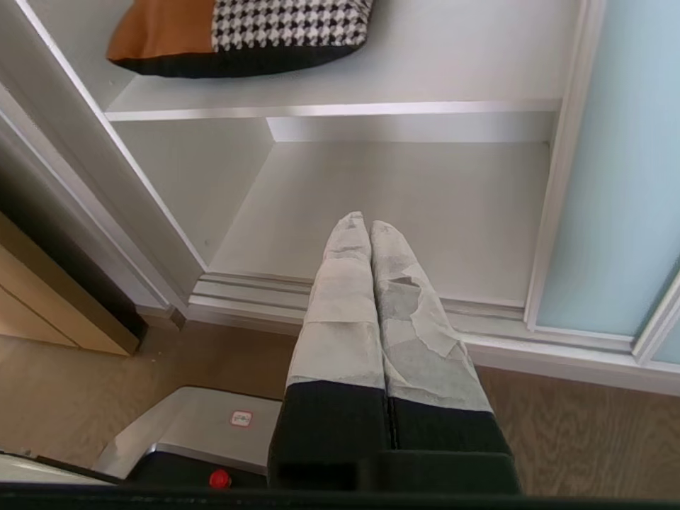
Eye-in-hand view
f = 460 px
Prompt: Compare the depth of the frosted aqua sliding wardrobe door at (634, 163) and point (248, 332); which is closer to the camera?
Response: The frosted aqua sliding wardrobe door at (634, 163)

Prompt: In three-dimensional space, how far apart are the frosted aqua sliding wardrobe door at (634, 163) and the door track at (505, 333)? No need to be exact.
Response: 42 cm

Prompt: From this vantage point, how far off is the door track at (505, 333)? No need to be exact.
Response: 87 cm

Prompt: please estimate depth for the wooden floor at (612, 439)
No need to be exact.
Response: 79 cm

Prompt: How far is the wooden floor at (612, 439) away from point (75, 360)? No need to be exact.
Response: 118 cm

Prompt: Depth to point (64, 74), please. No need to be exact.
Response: 70 cm

